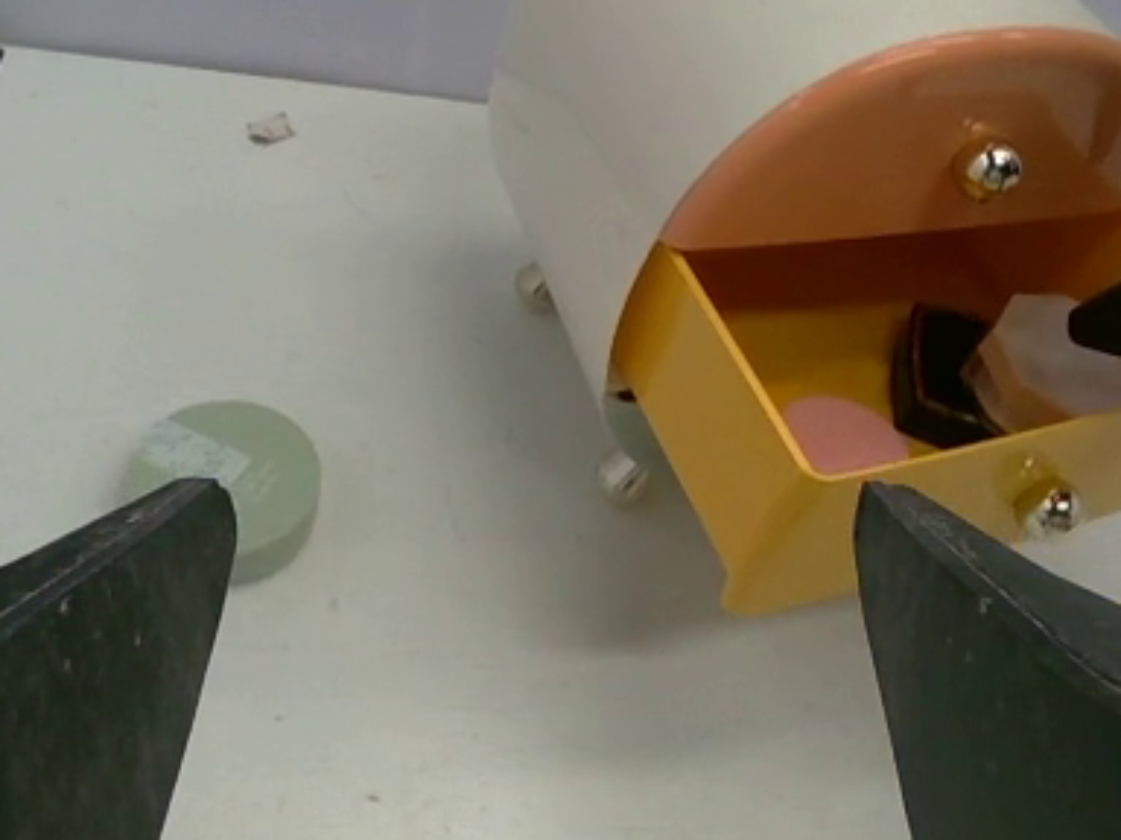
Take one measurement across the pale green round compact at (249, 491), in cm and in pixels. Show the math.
True size ≈ 8.0 cm
Endpoints: (157, 423), (308, 534)
Size in pixels = √((308 - 157)² + (534 - 423)²) = 187 px
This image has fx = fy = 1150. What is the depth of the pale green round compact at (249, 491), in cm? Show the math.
Depth = focal length × true size / size in pixels = 1150 × 8.0 / 187 = 49.2 cm
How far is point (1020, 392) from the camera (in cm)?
42.1
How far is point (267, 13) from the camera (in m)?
0.656
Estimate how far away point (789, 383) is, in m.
0.460
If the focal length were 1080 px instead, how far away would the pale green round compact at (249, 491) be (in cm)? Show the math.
Depth = focal length × true size / size in pixels = 1080 × 8.0 / 187 = 46.2 cm
